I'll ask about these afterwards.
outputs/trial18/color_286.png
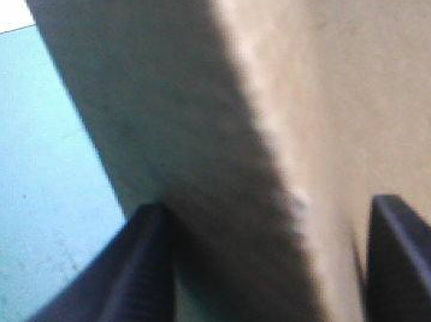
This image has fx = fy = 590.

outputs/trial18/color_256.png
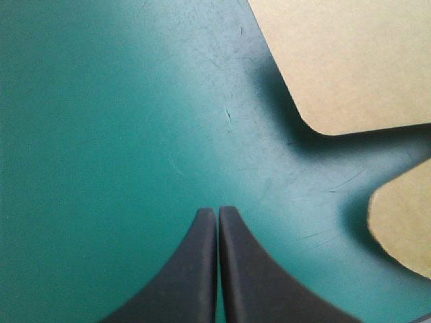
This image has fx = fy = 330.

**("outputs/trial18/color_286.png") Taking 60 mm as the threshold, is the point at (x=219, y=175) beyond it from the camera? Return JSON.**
{"value": true}

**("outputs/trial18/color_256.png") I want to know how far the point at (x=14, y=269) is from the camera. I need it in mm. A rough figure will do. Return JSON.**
{"value_mm": 246}

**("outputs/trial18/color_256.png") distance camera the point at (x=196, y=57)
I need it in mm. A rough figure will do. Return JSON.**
{"value_mm": 261}

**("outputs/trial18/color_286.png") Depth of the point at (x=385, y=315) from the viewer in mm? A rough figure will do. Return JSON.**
{"value_mm": 106}

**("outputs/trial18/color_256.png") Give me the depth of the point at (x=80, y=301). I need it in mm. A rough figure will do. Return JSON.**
{"value_mm": 234}

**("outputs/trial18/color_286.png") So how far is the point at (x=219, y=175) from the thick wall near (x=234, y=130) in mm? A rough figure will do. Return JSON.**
{"value_mm": 13}

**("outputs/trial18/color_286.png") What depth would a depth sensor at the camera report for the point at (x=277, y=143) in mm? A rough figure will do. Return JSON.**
{"value_mm": 84}

